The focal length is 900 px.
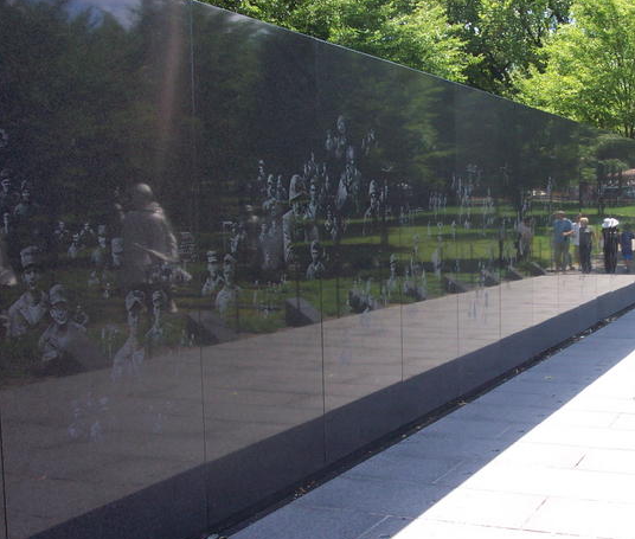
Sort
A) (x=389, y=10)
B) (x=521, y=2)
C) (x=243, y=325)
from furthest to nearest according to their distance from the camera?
(x=521, y=2) > (x=389, y=10) > (x=243, y=325)

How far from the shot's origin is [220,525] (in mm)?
5347

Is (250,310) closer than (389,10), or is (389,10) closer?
(250,310)

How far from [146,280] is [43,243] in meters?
0.78

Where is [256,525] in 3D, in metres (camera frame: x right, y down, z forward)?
(-0.37, 1.54, 5.39)

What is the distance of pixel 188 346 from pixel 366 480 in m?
1.95

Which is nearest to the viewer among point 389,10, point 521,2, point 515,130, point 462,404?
point 462,404

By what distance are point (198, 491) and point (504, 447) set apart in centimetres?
297

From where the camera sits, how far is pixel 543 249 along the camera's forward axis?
1195 centimetres

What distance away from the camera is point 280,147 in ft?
19.7

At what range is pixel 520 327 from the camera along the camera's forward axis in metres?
10.8

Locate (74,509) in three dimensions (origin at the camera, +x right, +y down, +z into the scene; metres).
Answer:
(-1.14, 1.13, 4.22)

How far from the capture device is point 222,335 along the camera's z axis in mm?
5350

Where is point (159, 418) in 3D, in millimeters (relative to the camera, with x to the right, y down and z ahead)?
(-846, 799, 4799)

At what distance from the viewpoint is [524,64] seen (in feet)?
146

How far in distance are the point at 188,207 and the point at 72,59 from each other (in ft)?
3.70

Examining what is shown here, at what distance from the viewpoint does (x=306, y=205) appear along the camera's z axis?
20.8 feet

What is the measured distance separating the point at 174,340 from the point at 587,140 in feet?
37.2

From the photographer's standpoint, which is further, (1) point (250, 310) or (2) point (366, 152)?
(2) point (366, 152)

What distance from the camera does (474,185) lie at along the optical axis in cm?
956

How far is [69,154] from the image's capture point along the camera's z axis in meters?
4.23

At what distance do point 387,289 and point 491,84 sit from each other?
40051mm
